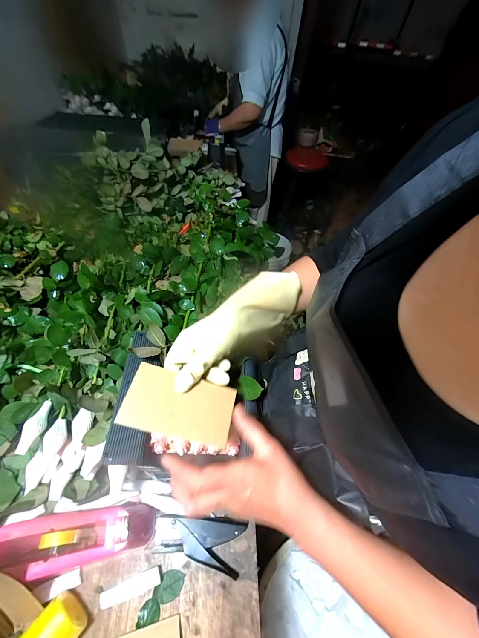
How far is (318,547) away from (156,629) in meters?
0.324

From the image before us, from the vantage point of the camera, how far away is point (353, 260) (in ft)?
0.857

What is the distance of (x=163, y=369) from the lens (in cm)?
34.8

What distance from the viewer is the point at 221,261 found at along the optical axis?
0.591m

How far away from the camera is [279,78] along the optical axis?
4.221ft

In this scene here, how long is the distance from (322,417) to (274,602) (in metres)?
0.831

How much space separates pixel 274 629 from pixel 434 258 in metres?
1.004

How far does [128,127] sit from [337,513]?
4.801 feet

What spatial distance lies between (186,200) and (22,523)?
3.039 feet

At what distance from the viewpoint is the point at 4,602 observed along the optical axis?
1.100 feet

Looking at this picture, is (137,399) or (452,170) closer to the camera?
(452,170)

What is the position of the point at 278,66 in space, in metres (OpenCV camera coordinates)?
(0.193, -1.249, 1.253)

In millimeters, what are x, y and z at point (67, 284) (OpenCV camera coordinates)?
(-438, -89, 648)

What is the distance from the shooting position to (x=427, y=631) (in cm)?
22.3

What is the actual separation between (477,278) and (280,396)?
0.941 ft

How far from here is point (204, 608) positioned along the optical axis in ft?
1.288

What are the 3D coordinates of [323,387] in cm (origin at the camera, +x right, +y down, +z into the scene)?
(7.9, 6.5, 24.0)

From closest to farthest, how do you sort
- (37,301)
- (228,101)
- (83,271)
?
1. (83,271)
2. (37,301)
3. (228,101)

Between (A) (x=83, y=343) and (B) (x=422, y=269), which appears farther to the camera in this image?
(A) (x=83, y=343)

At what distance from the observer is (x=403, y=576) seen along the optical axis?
23.6 centimetres

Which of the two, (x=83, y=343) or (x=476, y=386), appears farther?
(x=83, y=343)

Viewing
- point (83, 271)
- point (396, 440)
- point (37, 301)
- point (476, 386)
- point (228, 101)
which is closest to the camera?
point (476, 386)

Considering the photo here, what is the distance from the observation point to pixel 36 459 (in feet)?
1.520
